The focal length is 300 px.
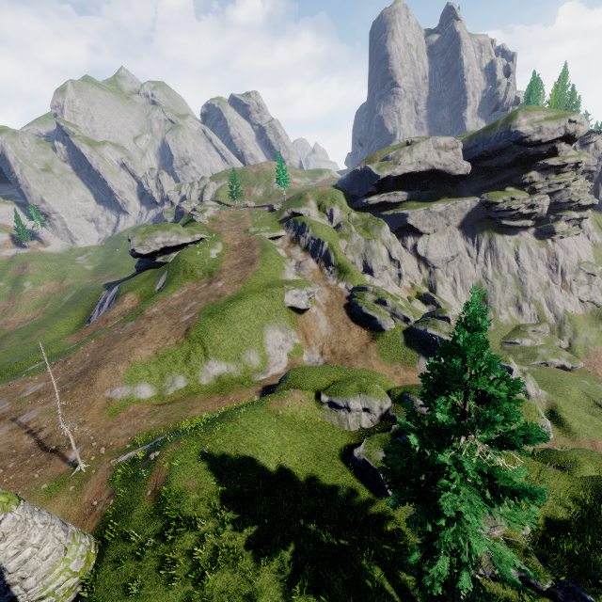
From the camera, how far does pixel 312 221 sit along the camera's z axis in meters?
56.0

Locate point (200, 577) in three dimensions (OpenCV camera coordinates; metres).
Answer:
(-4.25, 11.71, 12.77)

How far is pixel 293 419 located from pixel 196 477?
24.7 feet

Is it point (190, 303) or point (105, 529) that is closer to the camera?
point (105, 529)

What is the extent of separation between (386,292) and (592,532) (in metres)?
29.8

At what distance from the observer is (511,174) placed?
63.2m

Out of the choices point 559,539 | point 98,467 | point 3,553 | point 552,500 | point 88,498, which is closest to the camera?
point 3,553

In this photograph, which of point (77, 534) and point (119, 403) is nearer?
point (77, 534)

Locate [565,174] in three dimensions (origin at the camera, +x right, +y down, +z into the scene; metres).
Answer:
(54.10, -25.85, 61.50)

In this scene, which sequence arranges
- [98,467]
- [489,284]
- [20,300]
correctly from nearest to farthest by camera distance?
1. [98,467]
2. [489,284]
3. [20,300]

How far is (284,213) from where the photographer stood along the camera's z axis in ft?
219

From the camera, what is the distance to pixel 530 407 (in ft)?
67.9

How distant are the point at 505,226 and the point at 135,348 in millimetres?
70821

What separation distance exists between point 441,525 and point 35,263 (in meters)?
99.4

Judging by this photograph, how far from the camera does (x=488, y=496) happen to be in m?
10.4

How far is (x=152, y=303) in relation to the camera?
3909 cm

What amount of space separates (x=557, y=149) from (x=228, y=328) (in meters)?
71.9

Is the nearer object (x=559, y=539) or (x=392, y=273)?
(x=559, y=539)

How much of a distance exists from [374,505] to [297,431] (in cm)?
653

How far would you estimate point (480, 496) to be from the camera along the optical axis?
9039 millimetres

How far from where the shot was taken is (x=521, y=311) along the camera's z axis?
2395 inches

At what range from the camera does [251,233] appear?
5556 cm

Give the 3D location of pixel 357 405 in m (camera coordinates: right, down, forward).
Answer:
(4.23, 7.80, 22.38)
